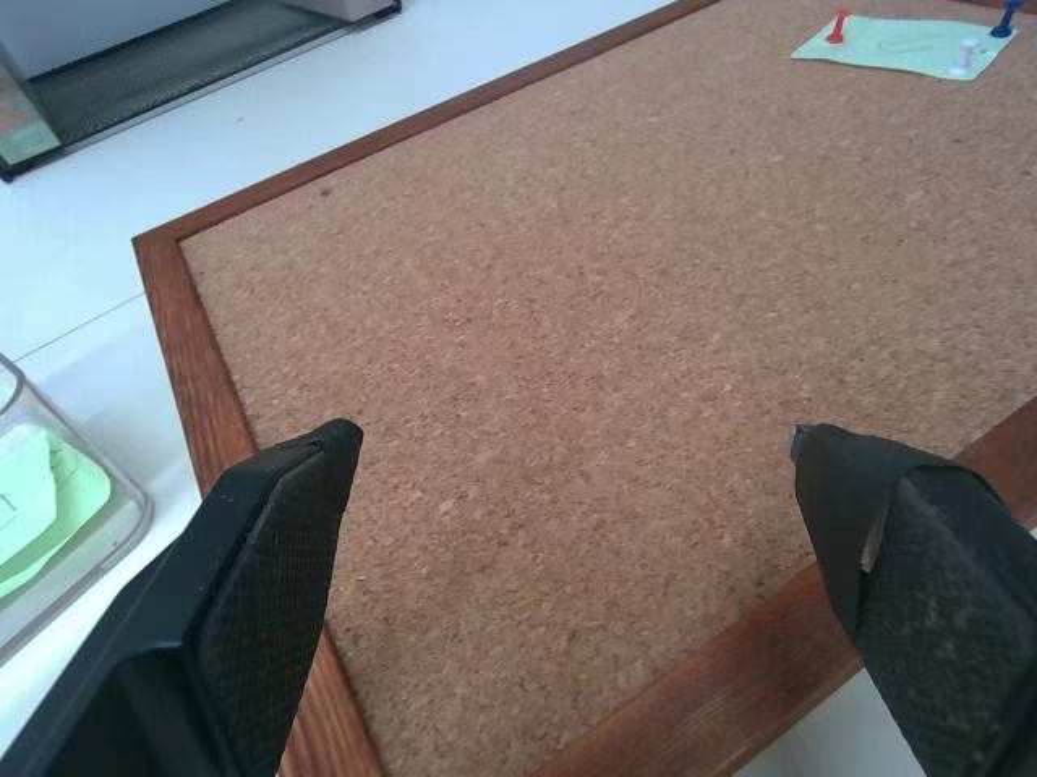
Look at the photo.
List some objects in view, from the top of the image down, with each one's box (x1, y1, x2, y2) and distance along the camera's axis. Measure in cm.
- framed cork board: [134, 0, 1037, 775]; 22.7 cm
- black mesh tray: [29, 0, 347, 146]; 45.1 cm
- green sticky note: [792, 15, 1018, 81]; 26.3 cm
- white push pin: [948, 37, 980, 76]; 24.6 cm
- clear plastic container: [0, 355, 151, 664]; 18.1 cm
- green sticky note: [0, 431, 112, 599]; 18.5 cm

